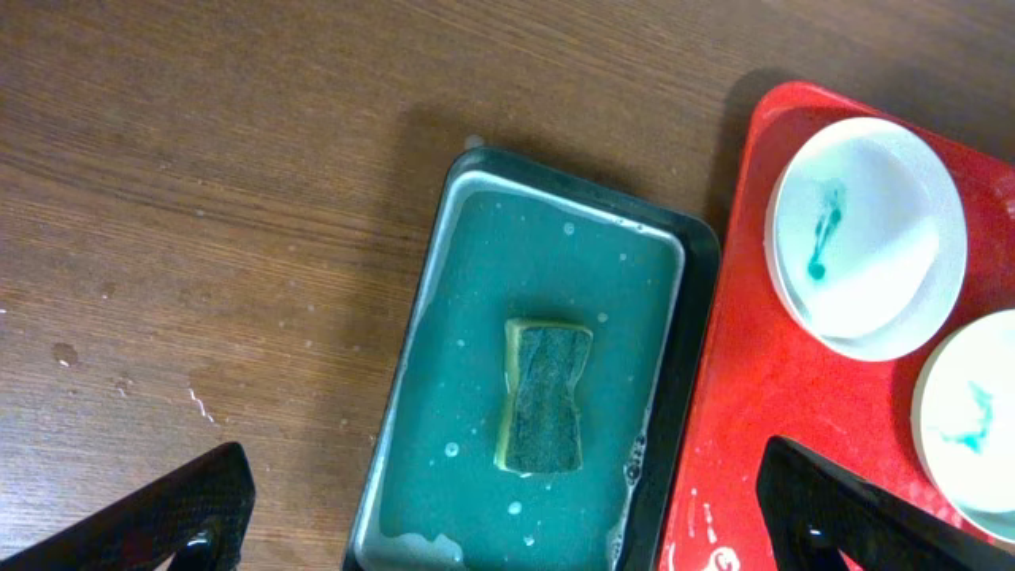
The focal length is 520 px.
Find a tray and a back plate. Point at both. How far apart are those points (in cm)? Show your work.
Tray: pixel (730, 443), depth: about 38.2 cm
Back plate: pixel (865, 232), depth: about 41.8 cm
Gap across the image: about 20.5 cm
Depth gap = 41.8 - 38.2 = 3.6 cm
Total distance = sqrt(gap across the image^2 + depth gap^2) = sqrt(20.5^2 + 3.6^2) = 20.8 cm
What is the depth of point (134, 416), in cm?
28.9
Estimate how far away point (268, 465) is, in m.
0.31
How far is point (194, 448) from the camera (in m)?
0.30
